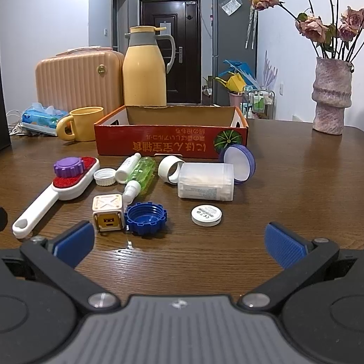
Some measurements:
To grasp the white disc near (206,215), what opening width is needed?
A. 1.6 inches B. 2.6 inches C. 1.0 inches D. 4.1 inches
A
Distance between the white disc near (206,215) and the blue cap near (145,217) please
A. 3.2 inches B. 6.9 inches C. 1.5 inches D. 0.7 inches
A
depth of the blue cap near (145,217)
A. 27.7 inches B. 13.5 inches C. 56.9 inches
B
